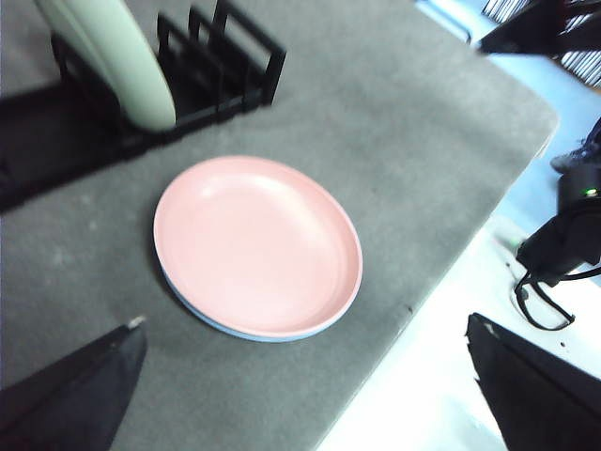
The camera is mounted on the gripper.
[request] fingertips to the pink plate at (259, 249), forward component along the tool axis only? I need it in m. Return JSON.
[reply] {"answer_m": 0.289}
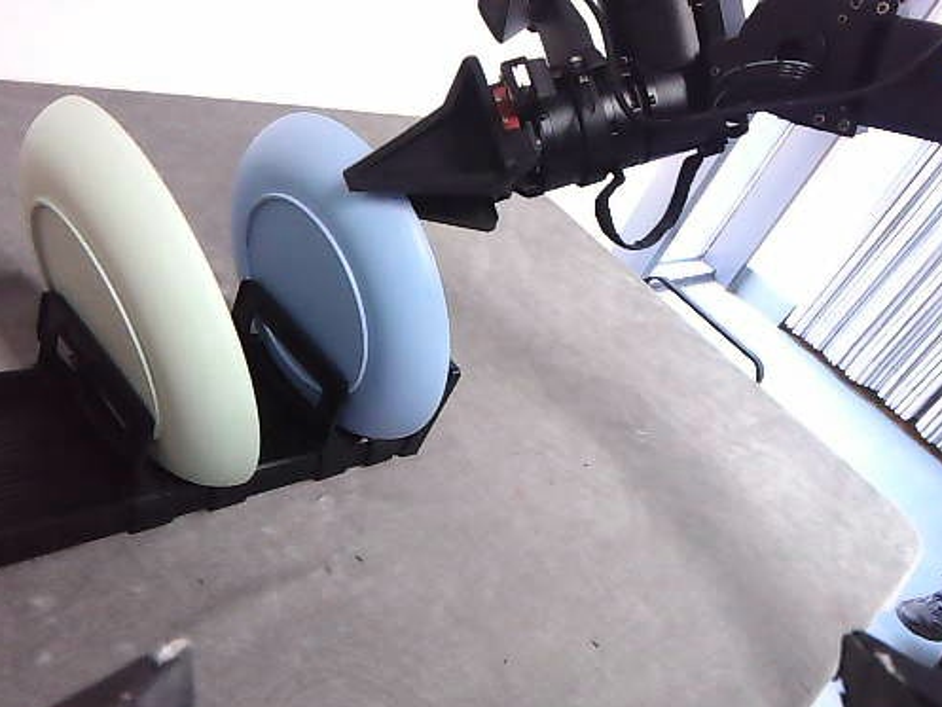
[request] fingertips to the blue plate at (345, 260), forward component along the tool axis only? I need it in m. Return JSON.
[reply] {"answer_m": 0.367}
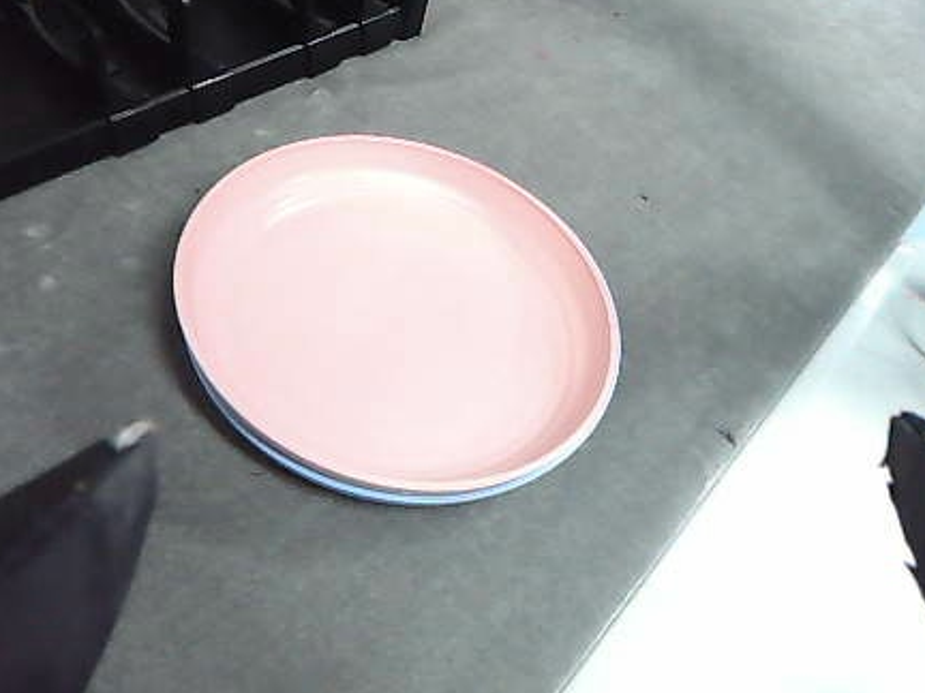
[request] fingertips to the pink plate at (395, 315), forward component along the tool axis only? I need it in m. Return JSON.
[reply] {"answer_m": 0.312}
